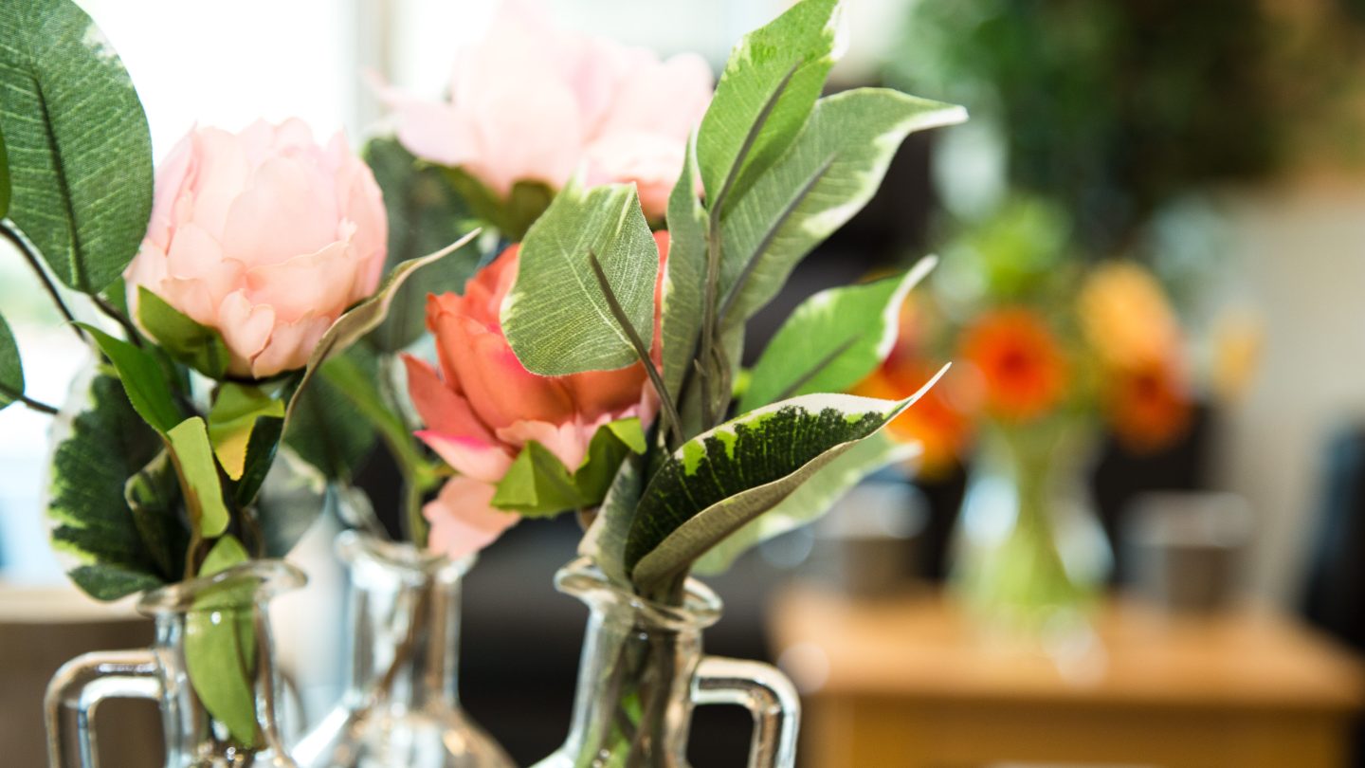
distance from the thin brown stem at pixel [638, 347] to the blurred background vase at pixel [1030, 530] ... 1.375 m
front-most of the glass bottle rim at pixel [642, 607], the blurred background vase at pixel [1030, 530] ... the glass bottle rim
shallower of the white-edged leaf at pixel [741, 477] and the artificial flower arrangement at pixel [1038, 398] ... the white-edged leaf
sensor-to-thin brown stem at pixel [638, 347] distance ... 0.444 m
